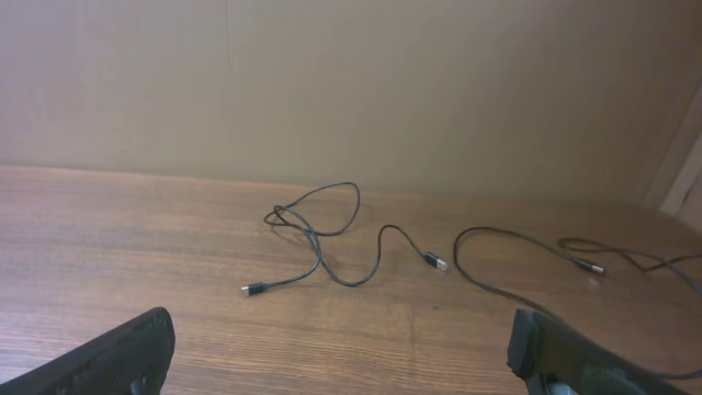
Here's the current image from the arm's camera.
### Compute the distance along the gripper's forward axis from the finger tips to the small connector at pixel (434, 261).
29.2 centimeters

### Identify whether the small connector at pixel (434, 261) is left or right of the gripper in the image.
right

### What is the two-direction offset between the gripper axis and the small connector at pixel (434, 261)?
right by 10.5 centimeters; down by 18.2 centimeters

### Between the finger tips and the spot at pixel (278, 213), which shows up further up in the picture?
the spot at pixel (278, 213)

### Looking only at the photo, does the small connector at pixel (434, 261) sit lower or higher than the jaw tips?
higher

